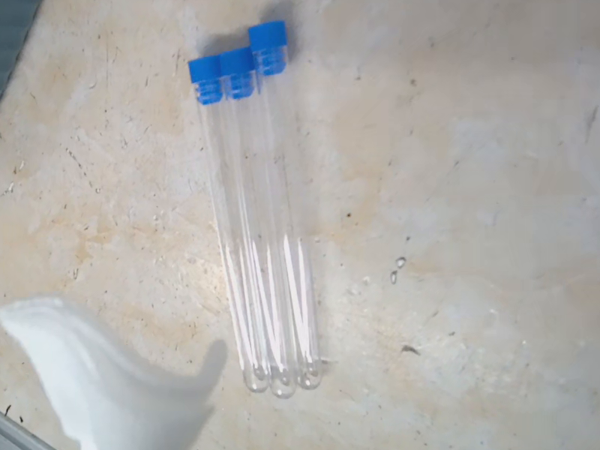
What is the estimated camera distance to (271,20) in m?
0.23

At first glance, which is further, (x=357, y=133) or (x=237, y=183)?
(x=237, y=183)

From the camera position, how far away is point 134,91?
259 millimetres

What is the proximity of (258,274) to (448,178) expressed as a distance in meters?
0.10

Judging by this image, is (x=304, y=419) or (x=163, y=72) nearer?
(x=163, y=72)

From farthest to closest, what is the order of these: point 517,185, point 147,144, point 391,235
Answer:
point 147,144 > point 391,235 > point 517,185

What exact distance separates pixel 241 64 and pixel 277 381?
0.489 ft

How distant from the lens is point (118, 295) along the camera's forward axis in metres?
0.30

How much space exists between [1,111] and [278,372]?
0.767 ft

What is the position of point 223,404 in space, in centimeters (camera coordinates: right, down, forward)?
(-4.5, 9.3, 29.2)

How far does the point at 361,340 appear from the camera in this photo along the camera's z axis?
0.25 m

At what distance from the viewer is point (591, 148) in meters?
0.20

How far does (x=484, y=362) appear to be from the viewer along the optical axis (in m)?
0.24

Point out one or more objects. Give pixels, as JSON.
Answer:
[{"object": "white wipe", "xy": [123, 409]}]

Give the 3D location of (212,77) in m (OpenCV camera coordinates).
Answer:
(-0.040, -0.064, 0.231)

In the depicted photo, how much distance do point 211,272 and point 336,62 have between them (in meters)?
0.12

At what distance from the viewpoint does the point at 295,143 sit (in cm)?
23.7

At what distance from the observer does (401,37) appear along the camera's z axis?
0.21 m
